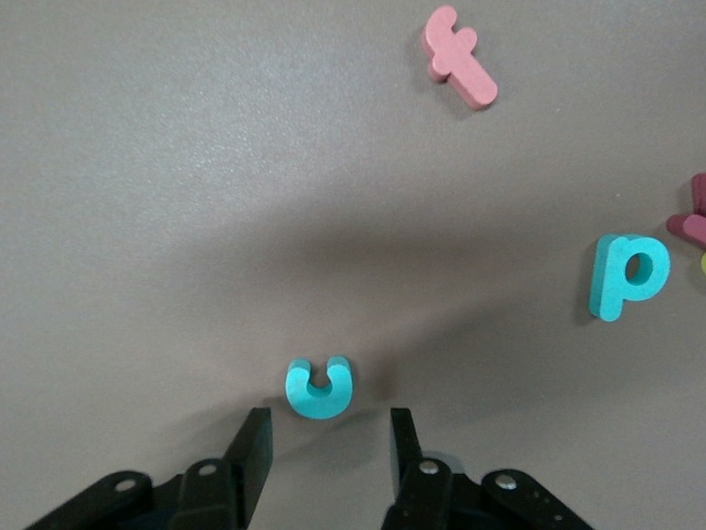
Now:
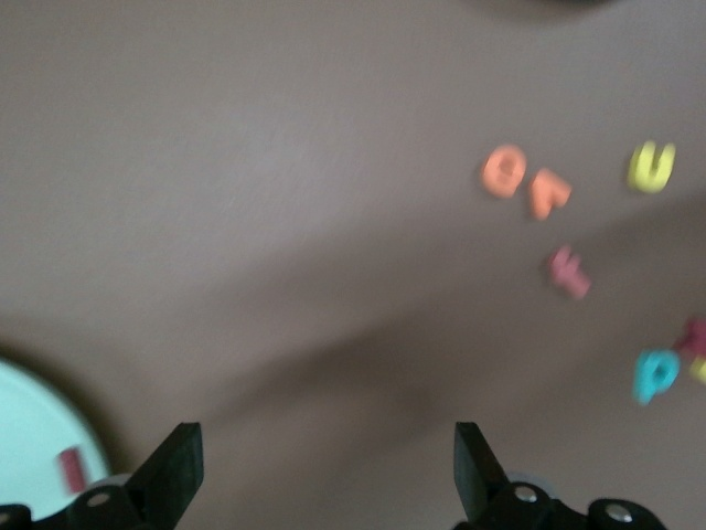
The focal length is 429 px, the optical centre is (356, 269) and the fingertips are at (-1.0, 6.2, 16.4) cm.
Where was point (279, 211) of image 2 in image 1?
out of view
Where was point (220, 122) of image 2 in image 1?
out of view
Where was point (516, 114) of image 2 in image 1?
out of view
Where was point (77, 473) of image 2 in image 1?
out of view
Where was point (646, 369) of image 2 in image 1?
[611, 265]
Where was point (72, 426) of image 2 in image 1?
out of view
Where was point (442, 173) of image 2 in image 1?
out of view
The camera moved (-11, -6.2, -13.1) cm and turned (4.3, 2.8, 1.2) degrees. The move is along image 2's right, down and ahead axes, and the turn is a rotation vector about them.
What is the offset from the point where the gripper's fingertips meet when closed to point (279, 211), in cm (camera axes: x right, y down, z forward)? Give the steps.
In image 1: out of view, so can't triangulate
Depth by eye ≈ 25.5 cm
Right of the camera = (x - centre x) × depth / focal length = (279 - 356) × 25.5 / 429 = -4.6 cm
Down from the camera = (y - centre y) × depth / focal length = (211 - 269) × 25.5 / 429 = -3.4 cm
From the fingertips = (right, down, depth) - fingertips = (-4.6, -3.4, 25.5) - (-1.0, 6.2, 16.4) = (-3.6, -9.6, 9.1) cm
Would the fingertips close on that exact spot? no
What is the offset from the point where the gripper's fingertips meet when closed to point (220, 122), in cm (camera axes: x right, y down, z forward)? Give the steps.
In image 1: out of view, so can't triangulate
Depth by eye ≈ 24.6 cm
Right of the camera = (x - centre x) × depth / focal length = (220 - 356) × 24.6 / 429 = -7.8 cm
Down from the camera = (y - centre y) × depth / focal length = (122 - 269) × 24.6 / 429 = -8.4 cm
From the fingertips = (right, down, depth) - fingertips = (-7.8, -8.4, 24.6) - (-1.0, 6.2, 16.4) = (-6.8, -14.6, 8.2) cm
Would the fingertips close on that exact spot? no
